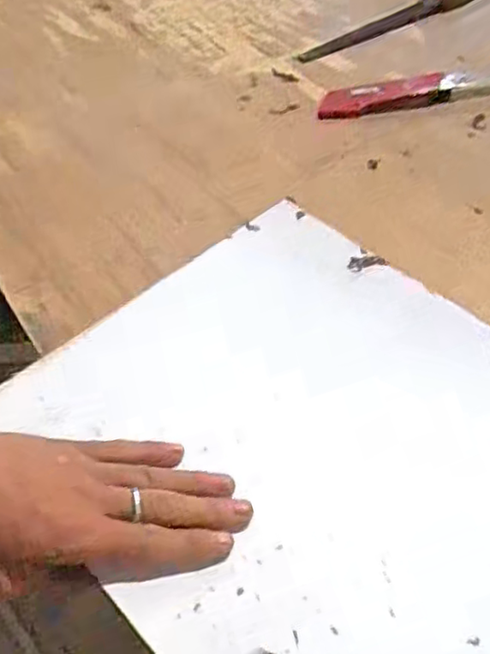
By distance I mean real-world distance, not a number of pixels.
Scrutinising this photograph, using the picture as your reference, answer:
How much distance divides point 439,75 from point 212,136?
0.784 feet

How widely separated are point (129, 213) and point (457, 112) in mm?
336

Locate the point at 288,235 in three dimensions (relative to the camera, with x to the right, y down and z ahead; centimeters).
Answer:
(3.5, -7.3, 51.5)

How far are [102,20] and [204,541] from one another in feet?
2.271

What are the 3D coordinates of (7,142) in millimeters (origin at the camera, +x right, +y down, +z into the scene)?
(-247, -191, 666)

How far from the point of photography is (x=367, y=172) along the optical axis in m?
0.596

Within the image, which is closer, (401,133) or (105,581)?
(105,581)

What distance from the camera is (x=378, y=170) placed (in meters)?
0.597

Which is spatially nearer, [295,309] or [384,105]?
[295,309]

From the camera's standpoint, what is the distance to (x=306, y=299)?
1.593 ft

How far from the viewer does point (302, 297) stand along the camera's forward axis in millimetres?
486

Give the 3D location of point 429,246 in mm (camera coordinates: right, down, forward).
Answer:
(154, -67, 539)

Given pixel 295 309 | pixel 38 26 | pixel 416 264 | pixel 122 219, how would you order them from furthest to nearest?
1. pixel 38 26
2. pixel 122 219
3. pixel 416 264
4. pixel 295 309

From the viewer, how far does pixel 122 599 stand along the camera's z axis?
13.46 inches

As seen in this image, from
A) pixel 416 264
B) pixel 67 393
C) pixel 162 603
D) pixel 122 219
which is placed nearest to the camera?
pixel 162 603

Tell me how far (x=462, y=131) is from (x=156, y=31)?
0.379 metres

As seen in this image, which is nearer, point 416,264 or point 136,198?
point 416,264

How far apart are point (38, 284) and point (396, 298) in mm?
302

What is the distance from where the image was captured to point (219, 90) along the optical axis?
0.691 meters

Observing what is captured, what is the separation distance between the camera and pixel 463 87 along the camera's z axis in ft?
2.158

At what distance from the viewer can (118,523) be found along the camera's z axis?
34.5 cm

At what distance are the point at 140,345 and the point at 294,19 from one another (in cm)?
50.8

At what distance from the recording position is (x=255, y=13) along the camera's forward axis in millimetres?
788
